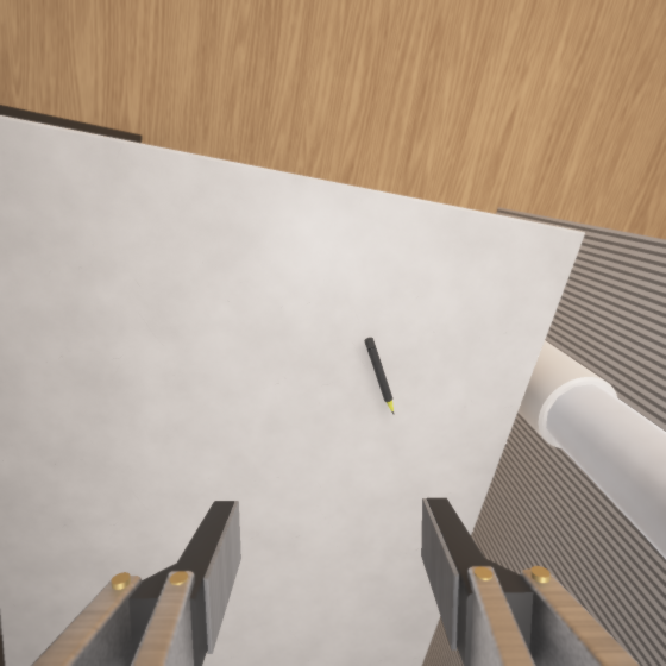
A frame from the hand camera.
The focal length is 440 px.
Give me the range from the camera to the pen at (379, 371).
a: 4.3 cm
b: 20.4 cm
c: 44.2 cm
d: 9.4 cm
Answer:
c
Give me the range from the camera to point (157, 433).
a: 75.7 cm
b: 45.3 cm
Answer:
b
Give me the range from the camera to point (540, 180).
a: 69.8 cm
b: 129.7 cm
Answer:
b
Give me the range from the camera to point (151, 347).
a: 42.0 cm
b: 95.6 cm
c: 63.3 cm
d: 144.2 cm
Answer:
a
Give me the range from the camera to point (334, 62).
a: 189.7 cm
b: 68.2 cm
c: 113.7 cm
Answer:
c
